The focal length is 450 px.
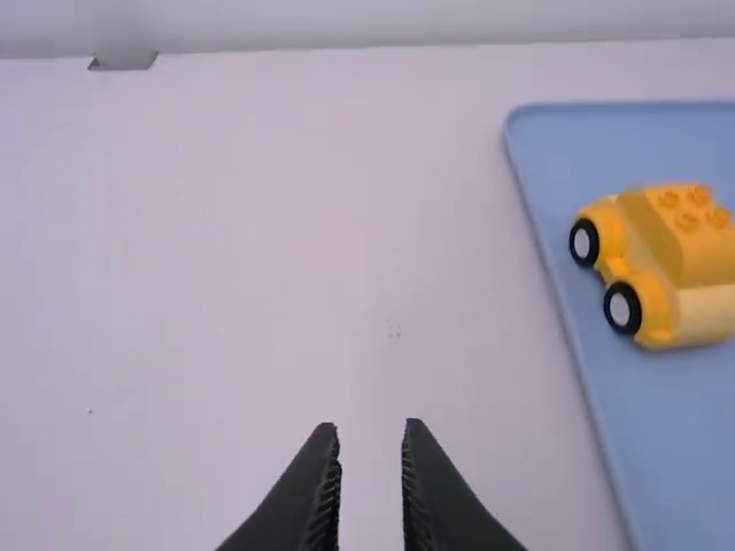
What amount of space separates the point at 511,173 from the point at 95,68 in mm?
425

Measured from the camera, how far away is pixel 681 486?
202 millimetres

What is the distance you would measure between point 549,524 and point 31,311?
305 millimetres

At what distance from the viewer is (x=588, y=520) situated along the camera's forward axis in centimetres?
19.5

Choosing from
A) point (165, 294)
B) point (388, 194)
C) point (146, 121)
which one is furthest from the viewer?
point (146, 121)

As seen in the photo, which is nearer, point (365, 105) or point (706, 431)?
point (706, 431)

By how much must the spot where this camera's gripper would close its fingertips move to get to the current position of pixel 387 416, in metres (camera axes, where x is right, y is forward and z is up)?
(0.009, 0.131, -0.033)

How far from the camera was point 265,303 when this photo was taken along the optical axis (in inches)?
10.62

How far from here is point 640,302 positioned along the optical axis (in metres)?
0.227

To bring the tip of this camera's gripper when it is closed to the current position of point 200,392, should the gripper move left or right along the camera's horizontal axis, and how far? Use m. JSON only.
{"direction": "left", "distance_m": 0.089}

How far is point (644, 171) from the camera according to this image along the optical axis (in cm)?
33.1

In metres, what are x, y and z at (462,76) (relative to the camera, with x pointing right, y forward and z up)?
(0.089, 0.428, 0.196)

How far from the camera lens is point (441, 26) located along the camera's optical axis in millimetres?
479

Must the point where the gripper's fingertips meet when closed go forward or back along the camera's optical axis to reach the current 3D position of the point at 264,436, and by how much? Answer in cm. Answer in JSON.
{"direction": "forward", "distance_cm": 12.7}

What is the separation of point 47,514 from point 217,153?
0.865 ft

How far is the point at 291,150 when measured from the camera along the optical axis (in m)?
0.361

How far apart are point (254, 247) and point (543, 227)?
19.2 centimetres

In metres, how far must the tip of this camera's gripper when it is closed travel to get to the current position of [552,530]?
0.146

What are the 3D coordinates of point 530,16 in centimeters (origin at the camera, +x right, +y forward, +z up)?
(17.1, 47.3, 28.0)

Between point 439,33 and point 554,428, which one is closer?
point 554,428

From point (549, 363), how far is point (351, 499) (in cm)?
12.5

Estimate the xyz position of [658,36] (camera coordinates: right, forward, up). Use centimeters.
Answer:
(31.5, 48.5, 26.7)

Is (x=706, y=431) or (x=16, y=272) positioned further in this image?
(x=16, y=272)

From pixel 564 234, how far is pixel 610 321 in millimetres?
69

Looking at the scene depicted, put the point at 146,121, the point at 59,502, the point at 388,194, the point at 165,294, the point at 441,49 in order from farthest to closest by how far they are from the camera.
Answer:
the point at 441,49
the point at 146,121
the point at 388,194
the point at 165,294
the point at 59,502

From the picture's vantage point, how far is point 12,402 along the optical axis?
234 mm

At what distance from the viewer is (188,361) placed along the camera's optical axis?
0.812 feet
